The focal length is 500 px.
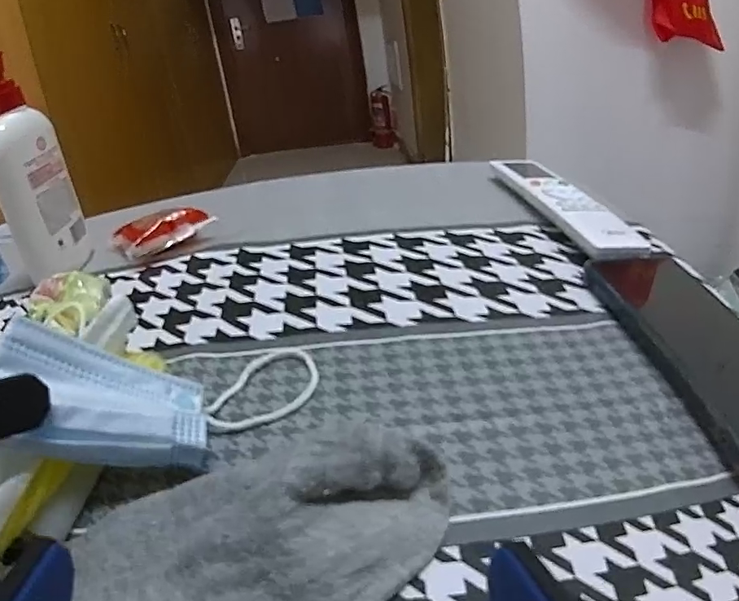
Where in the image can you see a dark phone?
(710, 366)

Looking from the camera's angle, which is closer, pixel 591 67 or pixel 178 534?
pixel 178 534

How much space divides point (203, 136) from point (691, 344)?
308.1 centimetres

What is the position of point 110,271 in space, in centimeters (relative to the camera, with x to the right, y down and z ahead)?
(-19.8, -2.9, 35.1)

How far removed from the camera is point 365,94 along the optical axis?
11.925ft

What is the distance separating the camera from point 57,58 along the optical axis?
47.40 inches

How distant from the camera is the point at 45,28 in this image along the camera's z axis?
3.675 feet

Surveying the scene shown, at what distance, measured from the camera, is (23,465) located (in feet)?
0.446

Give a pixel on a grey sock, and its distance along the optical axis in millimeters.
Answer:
(247, 571), 120 millimeters

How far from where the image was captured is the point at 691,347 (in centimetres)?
21.1

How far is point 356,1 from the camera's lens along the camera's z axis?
3256 millimetres

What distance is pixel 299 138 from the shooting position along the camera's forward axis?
3.766m

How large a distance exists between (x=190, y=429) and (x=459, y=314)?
149mm

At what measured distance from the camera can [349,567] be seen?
0.124 m

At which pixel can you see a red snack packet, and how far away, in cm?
(161, 228), 34.6 cm

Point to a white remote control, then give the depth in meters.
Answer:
(572, 207), 0.340 meters

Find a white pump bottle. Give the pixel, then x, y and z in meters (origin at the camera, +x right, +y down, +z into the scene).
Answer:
[30,188], at (-0.243, -0.096, 0.303)

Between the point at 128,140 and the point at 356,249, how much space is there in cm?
178.2

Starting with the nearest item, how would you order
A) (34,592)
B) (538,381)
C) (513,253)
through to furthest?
(34,592), (538,381), (513,253)

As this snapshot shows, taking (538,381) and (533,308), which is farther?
(533,308)

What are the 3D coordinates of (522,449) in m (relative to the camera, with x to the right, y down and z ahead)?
(0.060, 0.054, 0.178)

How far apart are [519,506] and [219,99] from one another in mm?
3738
